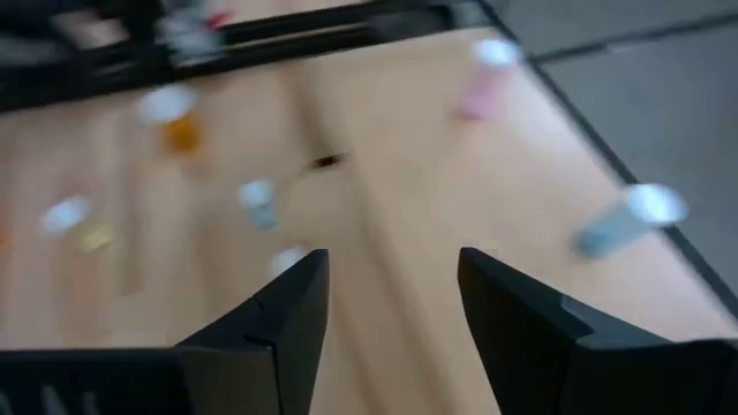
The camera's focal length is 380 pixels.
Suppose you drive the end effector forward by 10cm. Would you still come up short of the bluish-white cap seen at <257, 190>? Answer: yes
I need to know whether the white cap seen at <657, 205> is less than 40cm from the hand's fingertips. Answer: yes
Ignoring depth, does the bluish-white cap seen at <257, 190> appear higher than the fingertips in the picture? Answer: yes
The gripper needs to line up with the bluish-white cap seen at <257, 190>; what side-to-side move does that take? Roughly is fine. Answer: left: 5in
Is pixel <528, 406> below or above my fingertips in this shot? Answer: below
